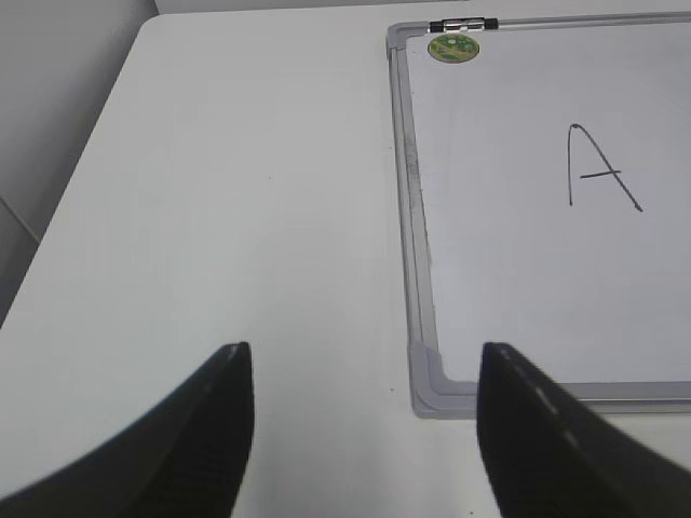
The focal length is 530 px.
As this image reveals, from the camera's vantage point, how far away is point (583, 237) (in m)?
0.415

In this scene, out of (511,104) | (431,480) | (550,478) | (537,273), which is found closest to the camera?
(550,478)

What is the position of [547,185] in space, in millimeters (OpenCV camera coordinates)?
(171, -48, 452)

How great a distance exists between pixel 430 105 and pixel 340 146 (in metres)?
0.102

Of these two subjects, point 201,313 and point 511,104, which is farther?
point 511,104

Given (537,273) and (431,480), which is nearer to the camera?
(431,480)

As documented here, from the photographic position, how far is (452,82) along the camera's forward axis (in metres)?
0.549

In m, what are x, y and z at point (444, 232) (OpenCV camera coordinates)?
(0.080, -0.007, 0.428)

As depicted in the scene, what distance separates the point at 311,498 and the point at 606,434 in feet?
0.886

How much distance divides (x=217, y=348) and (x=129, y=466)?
1.037ft

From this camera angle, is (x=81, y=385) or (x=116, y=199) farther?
(x=116, y=199)

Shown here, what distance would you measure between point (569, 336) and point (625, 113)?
0.253 meters

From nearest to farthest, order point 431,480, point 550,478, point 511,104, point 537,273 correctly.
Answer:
point 550,478, point 431,480, point 537,273, point 511,104

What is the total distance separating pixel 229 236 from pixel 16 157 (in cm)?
23.2

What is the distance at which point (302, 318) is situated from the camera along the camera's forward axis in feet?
1.282

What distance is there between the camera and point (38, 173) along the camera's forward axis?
53.0 centimetres

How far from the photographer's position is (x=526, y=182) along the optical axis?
1.492 feet

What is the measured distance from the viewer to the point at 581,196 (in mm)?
441

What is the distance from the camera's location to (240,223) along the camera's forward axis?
45.3 centimetres

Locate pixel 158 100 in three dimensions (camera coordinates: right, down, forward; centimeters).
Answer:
(-20.0, -15.0, 57.0)

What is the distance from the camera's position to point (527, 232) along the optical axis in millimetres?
422

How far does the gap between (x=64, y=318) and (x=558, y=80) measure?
499 mm

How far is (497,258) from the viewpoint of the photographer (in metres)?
0.409
